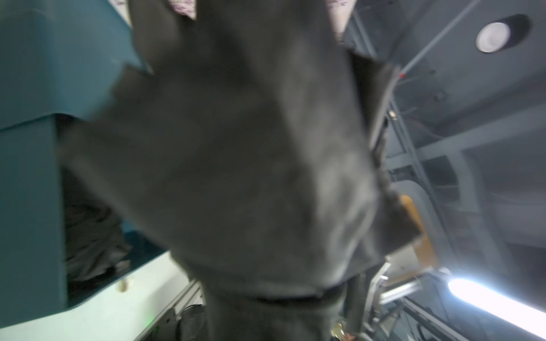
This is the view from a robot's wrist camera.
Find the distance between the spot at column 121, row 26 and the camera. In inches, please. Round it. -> 12 inches.
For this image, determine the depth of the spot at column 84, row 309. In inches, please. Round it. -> 13 inches.
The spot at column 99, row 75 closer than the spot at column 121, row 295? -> Yes.
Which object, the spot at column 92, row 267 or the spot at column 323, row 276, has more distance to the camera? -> The spot at column 92, row 267.
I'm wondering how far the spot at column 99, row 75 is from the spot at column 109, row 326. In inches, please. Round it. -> 17 inches.
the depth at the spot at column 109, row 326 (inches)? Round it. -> 15 inches.
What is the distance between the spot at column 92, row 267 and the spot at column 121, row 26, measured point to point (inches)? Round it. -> 13 inches.
